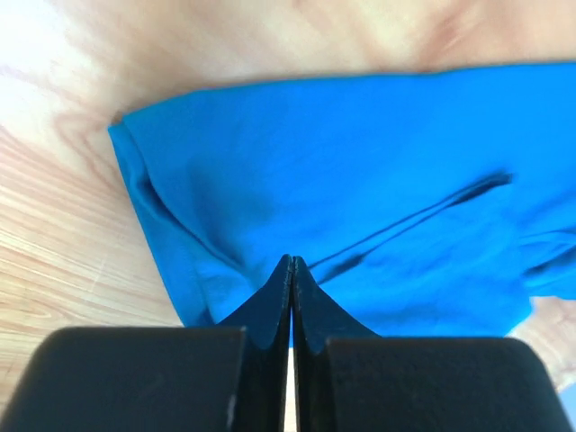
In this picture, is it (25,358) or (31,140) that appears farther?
(25,358)

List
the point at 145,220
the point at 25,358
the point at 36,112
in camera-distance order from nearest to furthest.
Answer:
1. the point at 36,112
2. the point at 145,220
3. the point at 25,358

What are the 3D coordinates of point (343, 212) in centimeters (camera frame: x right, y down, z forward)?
(2.5, -0.3, 18.1)

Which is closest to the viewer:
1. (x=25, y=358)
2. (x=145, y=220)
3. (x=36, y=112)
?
(x=36, y=112)

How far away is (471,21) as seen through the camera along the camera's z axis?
0.501 ft

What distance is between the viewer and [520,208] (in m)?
0.230

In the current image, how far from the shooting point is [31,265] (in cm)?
14.1

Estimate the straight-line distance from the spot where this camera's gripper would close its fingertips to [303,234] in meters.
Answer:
0.033

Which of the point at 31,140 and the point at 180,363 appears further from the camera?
the point at 31,140

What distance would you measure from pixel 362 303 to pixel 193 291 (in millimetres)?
101

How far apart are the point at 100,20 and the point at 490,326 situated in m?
0.270

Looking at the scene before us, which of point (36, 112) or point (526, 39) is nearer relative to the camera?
point (36, 112)

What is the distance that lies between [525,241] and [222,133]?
0.724 feet

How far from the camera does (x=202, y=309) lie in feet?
0.576

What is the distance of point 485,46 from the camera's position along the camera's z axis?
0.534 feet

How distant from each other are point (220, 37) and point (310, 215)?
88mm

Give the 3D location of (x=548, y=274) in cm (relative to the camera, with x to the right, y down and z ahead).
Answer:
(19.6, 4.3, 26.8)

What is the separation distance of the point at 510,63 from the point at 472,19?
0.038m

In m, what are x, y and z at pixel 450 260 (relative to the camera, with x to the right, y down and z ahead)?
(0.099, 0.027, 0.222)

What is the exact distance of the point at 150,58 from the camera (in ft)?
0.382

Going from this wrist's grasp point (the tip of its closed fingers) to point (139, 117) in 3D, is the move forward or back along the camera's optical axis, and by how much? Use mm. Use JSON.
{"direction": "back", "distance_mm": 28}

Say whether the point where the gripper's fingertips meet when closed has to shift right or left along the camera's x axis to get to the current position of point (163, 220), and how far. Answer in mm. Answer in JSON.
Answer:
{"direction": "left", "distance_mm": 52}

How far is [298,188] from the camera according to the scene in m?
0.163

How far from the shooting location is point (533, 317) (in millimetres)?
383

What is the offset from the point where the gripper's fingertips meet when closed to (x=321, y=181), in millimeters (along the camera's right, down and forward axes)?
(14, -38, 17)

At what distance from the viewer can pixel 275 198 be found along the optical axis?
162 mm

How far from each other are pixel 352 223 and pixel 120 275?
0.381 ft
